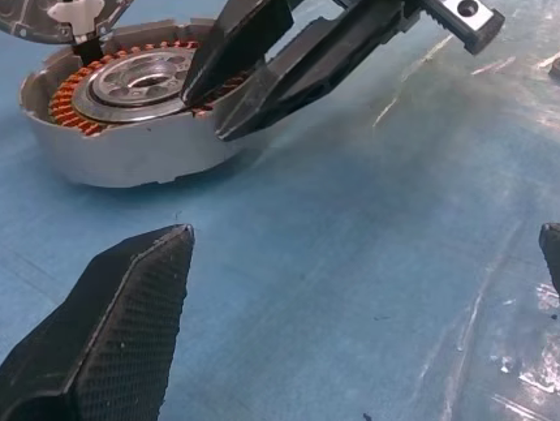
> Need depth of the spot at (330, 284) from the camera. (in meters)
approx. 0.170 metres
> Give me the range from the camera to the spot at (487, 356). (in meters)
approx. 0.145 metres
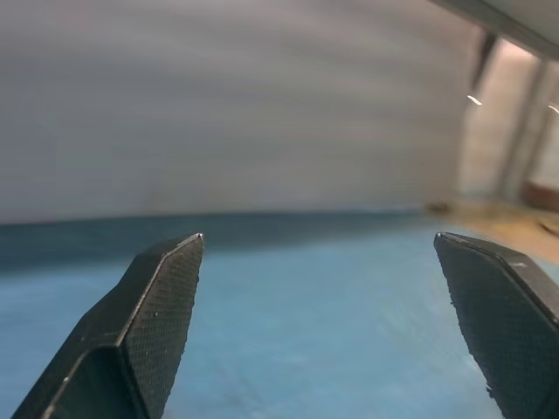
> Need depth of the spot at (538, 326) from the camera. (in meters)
approx. 0.064 metres
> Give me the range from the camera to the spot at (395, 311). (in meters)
approx. 0.384 metres
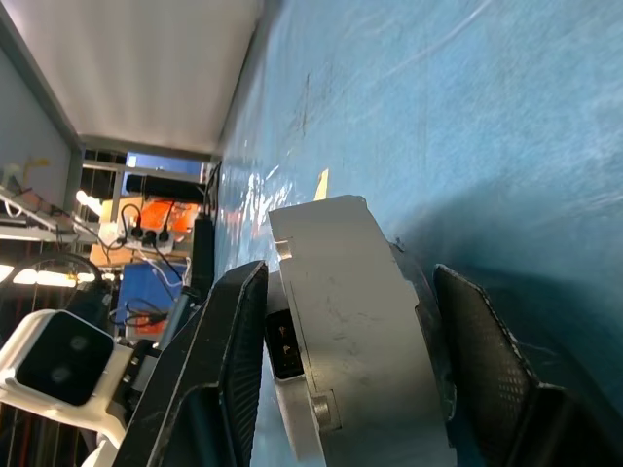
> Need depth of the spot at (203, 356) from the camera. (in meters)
approx. 0.066 metres
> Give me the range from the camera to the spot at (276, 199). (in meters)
approx. 0.340 metres
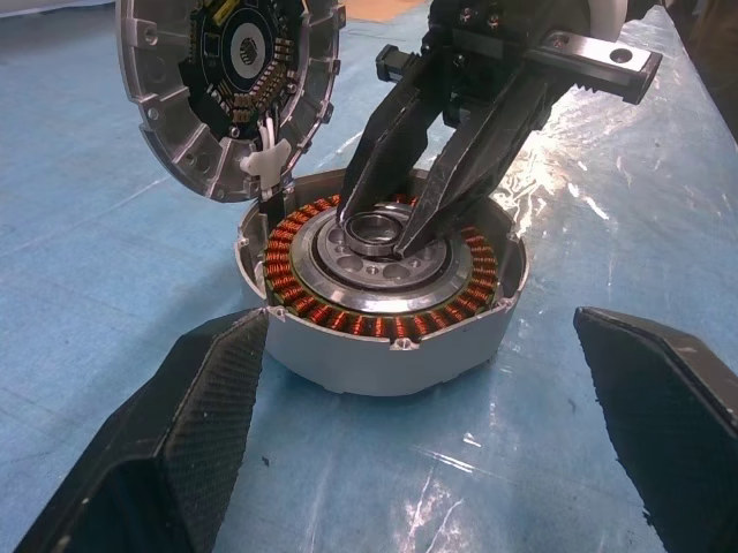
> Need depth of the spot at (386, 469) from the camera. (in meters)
approx. 0.128 metres
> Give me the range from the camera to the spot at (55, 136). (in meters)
approx. 0.287 metres
